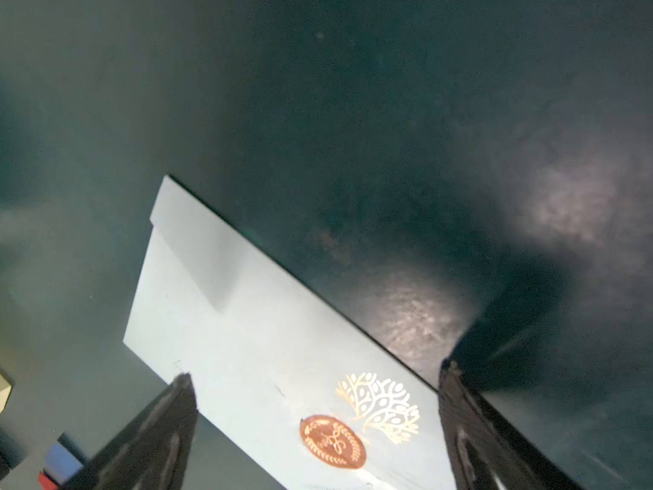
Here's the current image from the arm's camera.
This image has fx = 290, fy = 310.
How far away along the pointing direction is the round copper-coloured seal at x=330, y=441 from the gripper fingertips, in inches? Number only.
0.4

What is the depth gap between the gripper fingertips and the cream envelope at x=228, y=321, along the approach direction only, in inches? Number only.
1.2

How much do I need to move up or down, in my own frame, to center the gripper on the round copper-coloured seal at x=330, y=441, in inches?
down: 1.7

